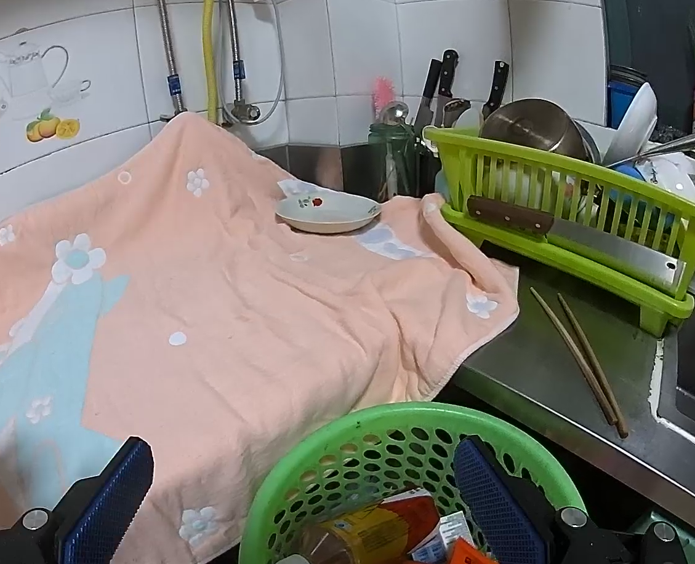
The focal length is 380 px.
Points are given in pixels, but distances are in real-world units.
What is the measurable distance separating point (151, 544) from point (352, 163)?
71.2 cm

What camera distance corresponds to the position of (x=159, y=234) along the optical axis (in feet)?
1.89

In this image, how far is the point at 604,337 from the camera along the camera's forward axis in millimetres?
368

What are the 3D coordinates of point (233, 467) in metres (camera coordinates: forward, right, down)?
(0.252, -0.085, 0.139)

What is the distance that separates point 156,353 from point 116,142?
452 mm

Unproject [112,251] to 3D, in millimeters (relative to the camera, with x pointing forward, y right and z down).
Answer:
(551, -391, -63)

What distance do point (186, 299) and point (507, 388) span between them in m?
0.37

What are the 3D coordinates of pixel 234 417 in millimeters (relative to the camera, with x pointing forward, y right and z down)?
(271, -87, 105)

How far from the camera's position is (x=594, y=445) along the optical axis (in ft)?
0.83

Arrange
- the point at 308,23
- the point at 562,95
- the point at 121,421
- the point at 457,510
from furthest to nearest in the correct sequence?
1. the point at 308,23
2. the point at 562,95
3. the point at 457,510
4. the point at 121,421

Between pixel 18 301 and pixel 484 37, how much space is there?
100.1 cm

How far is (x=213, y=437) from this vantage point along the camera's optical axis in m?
0.25

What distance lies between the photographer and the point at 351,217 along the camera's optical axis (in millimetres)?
665

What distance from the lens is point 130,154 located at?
0.59 metres

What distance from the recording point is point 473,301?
1.377ft

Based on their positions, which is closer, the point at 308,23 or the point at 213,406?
the point at 213,406

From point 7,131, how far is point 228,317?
0.52 meters

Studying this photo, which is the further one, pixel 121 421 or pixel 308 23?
pixel 308 23

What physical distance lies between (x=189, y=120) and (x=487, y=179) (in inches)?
19.44

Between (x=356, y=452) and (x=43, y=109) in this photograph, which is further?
(x=43, y=109)

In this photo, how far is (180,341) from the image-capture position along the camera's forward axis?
1.178 feet

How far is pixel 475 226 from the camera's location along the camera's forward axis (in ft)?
1.64

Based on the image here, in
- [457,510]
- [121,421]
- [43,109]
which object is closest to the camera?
[121,421]
